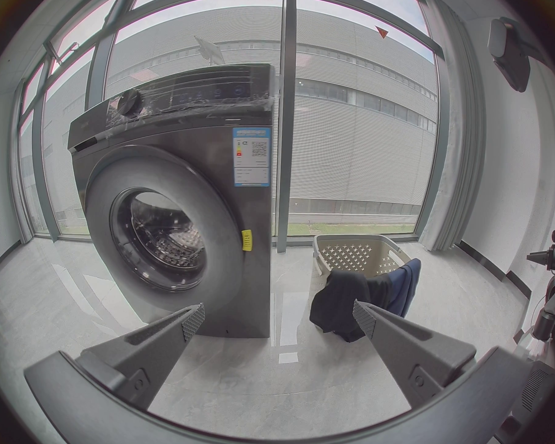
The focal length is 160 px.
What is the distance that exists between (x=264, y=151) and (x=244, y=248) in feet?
0.689

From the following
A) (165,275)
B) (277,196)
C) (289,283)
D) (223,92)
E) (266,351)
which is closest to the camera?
(223,92)

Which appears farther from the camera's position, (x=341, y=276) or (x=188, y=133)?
(x=341, y=276)

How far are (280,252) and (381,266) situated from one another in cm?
66.4

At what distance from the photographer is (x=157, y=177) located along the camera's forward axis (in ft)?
0.818

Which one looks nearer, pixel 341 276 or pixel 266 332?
pixel 341 276

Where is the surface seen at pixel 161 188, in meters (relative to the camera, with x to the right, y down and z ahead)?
(-0.224, -0.065, 0.263)

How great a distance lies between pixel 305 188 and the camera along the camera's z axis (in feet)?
3.650

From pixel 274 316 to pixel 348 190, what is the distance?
39.50 inches

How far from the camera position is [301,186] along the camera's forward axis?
110.6cm

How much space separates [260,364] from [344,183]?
1186mm

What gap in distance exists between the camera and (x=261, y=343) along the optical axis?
528 mm

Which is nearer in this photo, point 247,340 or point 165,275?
point 165,275

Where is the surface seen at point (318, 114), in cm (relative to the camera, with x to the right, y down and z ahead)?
(27.0, -70.5, 90.9)

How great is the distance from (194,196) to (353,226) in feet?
4.268

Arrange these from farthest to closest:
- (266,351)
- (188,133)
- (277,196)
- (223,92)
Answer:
(277,196) > (266,351) > (188,133) > (223,92)

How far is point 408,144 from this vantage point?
3.357 feet

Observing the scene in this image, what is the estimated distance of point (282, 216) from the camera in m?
1.012

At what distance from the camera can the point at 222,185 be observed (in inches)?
11.55

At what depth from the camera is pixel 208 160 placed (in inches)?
10.64

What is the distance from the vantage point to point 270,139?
10.51 inches

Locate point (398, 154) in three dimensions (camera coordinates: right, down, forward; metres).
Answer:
(0.986, -0.559, 1.053)

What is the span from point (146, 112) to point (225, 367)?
2.516 ft
